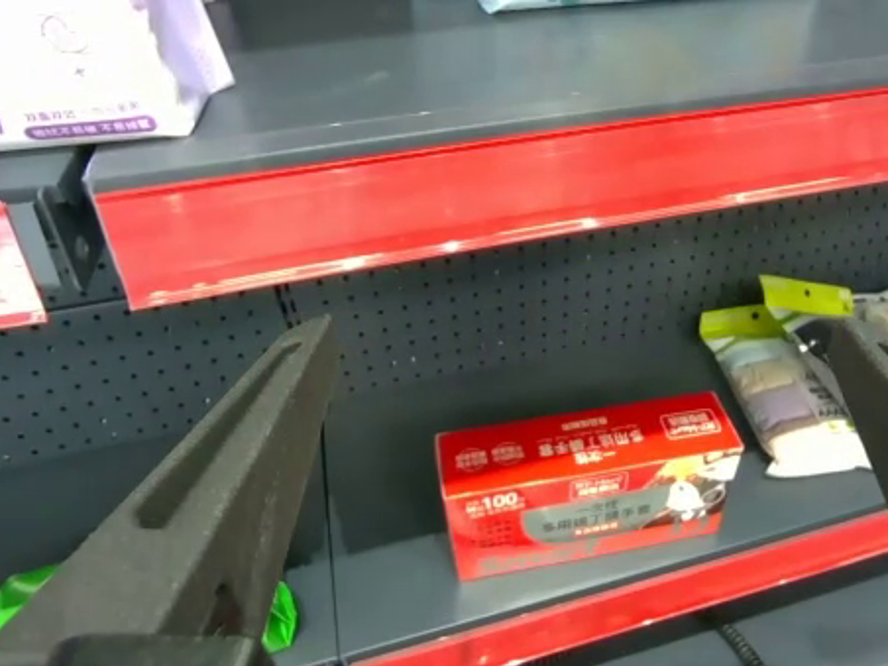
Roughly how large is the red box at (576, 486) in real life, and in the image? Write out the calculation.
Actual size ≈ 23.2 cm
Edge pixels: (444, 508), (737, 461)
Size in the image = sqrt((737 - 444)^2 + (508 - 461)^2) = 297 px
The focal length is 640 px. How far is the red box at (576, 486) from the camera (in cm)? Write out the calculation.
Distance = focal length * actual size / size in the image = 640 * 23.2 / 297 = 50.0 cm
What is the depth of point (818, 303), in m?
0.720
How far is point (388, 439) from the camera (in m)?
0.687
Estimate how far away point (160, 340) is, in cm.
63.0
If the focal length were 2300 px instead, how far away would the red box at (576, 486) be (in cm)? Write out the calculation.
Distance = focal length * actual size / size in the image = 2300 * 23.2 / 297 = 179.7 cm
